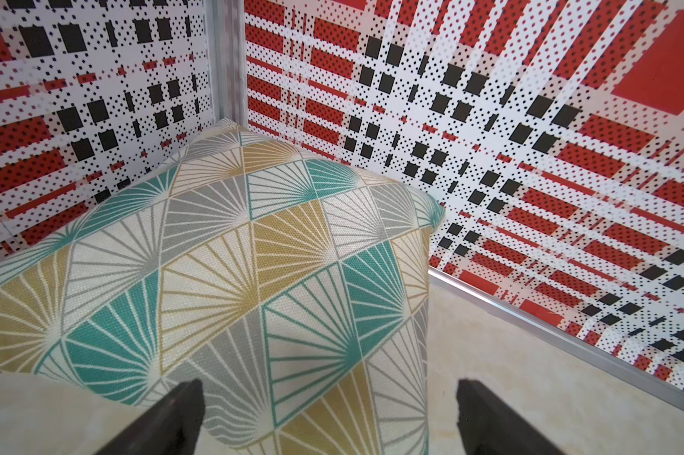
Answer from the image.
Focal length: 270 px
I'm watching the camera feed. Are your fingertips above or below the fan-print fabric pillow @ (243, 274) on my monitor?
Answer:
below
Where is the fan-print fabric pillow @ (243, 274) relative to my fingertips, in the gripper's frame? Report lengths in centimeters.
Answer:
6.3 centimetres to the left, then 2.7 centimetres down, then 11.1 centimetres forward
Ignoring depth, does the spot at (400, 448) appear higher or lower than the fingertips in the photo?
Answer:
lower
